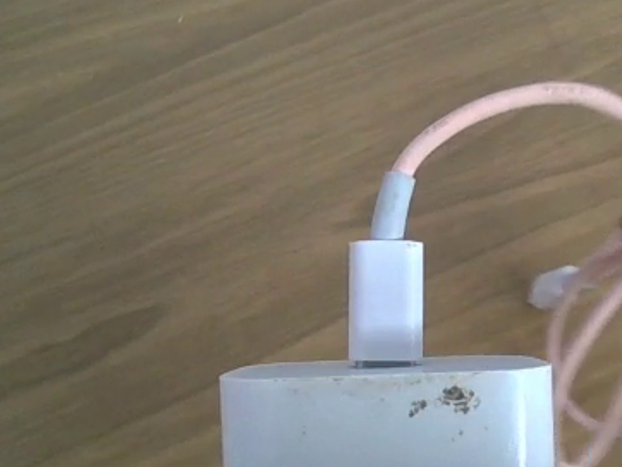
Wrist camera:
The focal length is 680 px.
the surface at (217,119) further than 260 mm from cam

No.

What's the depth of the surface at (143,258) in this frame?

183 mm.

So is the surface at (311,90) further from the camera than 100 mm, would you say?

Yes.

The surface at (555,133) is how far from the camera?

187 mm.

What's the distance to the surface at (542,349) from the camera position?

167 mm.

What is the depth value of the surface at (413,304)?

88 mm.

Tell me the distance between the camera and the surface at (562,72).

193 mm.

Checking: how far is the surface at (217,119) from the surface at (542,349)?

109 mm.

